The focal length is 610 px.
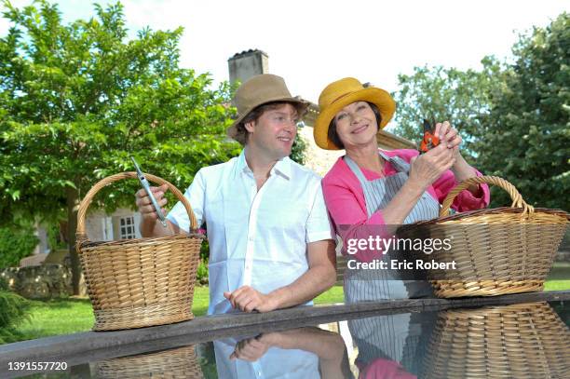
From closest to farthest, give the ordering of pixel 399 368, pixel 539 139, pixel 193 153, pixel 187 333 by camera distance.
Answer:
pixel 399 368 → pixel 187 333 → pixel 193 153 → pixel 539 139

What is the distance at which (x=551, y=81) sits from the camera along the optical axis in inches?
822

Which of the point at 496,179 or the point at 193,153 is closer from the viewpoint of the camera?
the point at 496,179

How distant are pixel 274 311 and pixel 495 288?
2.57 ft

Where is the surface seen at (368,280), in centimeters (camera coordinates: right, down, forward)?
(38, 41, 276)

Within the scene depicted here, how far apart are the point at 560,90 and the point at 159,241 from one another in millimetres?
20084

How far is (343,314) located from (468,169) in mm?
960

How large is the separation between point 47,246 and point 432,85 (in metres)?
29.8

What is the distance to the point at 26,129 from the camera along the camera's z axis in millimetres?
12336

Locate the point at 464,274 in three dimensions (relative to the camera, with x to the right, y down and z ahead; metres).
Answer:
(0.63, 0.30, 2.14)

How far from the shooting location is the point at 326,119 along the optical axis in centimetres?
292

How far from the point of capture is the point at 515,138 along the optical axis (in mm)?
20875

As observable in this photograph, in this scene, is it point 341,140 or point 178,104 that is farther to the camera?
point 178,104

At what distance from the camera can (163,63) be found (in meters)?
15.0

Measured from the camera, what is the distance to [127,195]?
14.4 meters

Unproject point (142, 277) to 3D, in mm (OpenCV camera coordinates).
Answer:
(-457, 285, 1960)

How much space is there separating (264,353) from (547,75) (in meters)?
21.7

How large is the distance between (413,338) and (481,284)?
2.22ft

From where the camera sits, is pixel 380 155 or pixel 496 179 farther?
pixel 380 155

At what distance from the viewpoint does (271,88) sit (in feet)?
9.34

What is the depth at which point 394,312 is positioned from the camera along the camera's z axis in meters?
2.21

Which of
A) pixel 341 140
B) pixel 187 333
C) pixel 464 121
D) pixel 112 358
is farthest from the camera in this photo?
pixel 464 121

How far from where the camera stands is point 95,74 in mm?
14023
